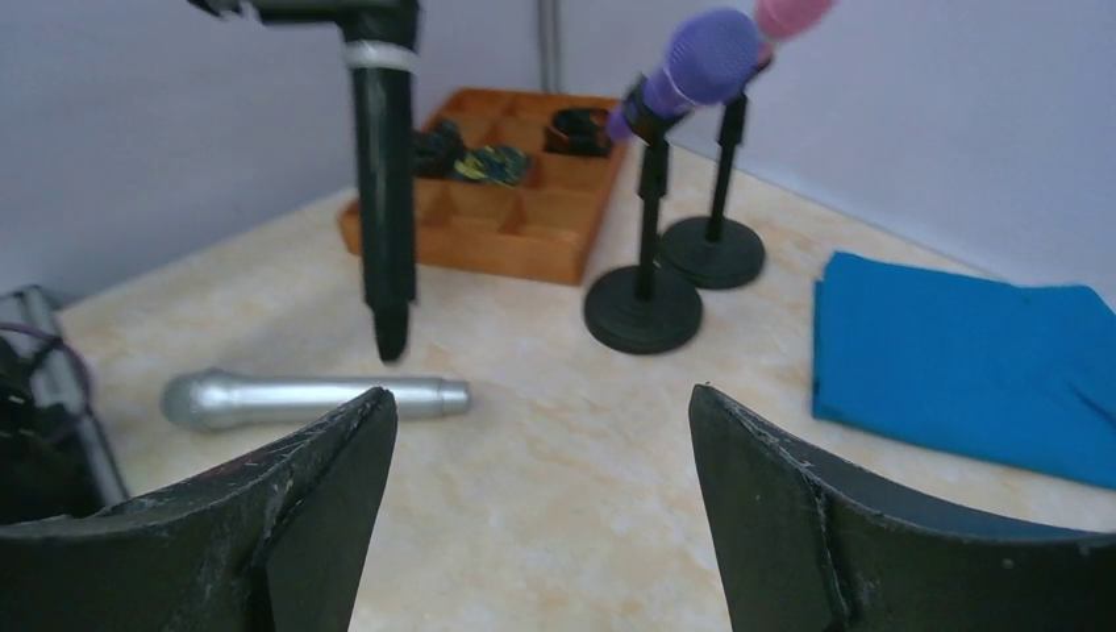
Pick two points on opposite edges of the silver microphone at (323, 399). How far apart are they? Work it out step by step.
Actual size ≈ 23.7 cm
Opposite edges: (162, 399), (470, 399)
Apparent size = 470 − 162 = 308 px
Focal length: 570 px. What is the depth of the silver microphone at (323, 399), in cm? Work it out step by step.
Distance from the camera = focal length × actual size ÷ apparent size = 570 × 23.7 ÷ 308 = 43.9 cm
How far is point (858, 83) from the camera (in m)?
0.604
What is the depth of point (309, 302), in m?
0.564
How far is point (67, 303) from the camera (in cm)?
61.7
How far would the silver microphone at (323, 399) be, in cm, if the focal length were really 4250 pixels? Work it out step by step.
Distance from the camera = focal length × actual size ÷ apparent size = 4250 × 23.7 ÷ 308 = 327.0 cm
